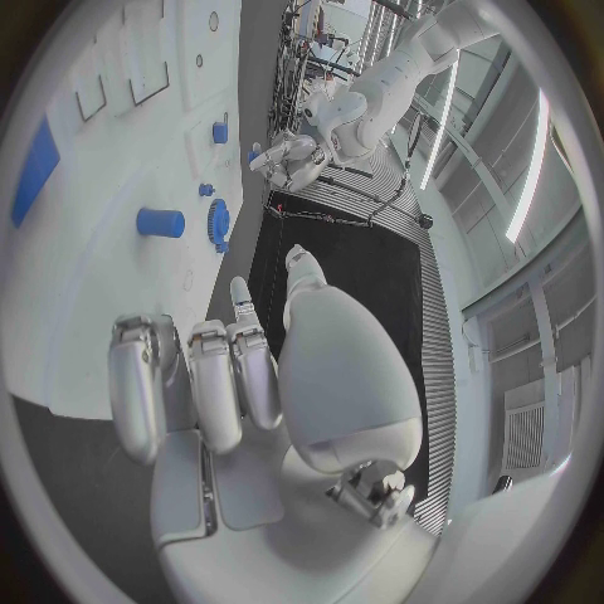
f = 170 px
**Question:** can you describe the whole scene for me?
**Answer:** a pale robot hand with jointed fingers fills the lower part of a round fisheye view, next to a white surface holding several blue parts. another white robot arm and hand reach in from the top. the background has a black mat, ridged grey panelling and long bright strip lights.

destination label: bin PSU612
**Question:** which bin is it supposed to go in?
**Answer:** bin PSU612

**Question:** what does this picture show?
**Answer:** a fisheye view of two pale robot hands near a white surface with blue parts on it.

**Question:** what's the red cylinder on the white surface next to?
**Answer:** the cylinder is blue, not red; it's next to a round toothed part.

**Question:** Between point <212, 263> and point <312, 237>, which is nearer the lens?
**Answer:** point <212, 263>

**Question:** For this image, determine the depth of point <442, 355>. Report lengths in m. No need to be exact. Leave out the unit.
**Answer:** 1.11

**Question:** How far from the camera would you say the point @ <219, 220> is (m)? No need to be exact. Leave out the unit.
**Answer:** 0.24

